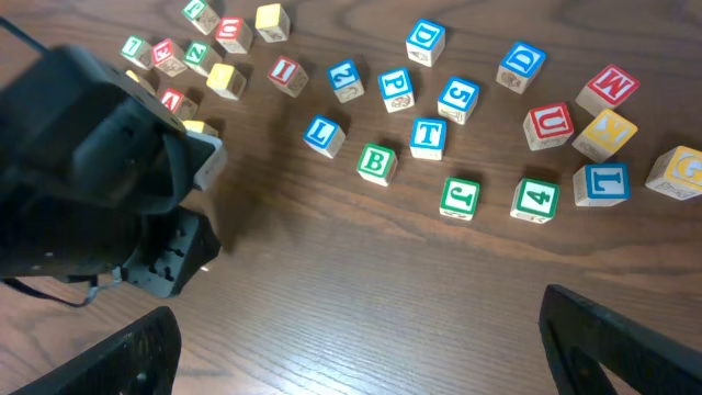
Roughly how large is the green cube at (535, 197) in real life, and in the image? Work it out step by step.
Real span: about 3.4 cm
Endpoints: (530, 220), (539, 182)
Apparent span = sqrt((539 - 530)^2 + (220 - 182)^2) = 39 px
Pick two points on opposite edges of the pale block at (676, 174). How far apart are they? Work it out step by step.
Real span: about 4.0 cm
Endpoints: (670, 195), (686, 147)
Apparent span = sqrt((686 - 670)^2 + (195 - 147)^2) = 51 px
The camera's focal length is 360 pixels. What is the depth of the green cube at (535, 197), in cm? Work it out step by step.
Distance from the camera = focal length * real span / apparent span = 360 * 3.4 / 39 = 31.4 cm
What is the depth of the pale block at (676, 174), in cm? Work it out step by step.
Distance from the camera = focal length * real span / apparent span = 360 * 4.0 / 51 = 28.2 cm
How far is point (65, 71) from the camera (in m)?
0.157
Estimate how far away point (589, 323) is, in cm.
7.5
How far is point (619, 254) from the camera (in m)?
0.302
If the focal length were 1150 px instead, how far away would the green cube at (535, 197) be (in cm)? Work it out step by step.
Distance from the camera = focal length * real span / apparent span = 1150 * 3.4 / 39 = 100.3 cm
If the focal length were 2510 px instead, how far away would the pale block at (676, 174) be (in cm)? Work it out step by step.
Distance from the camera = focal length * real span / apparent span = 2510 * 4.0 / 51 = 196.9 cm
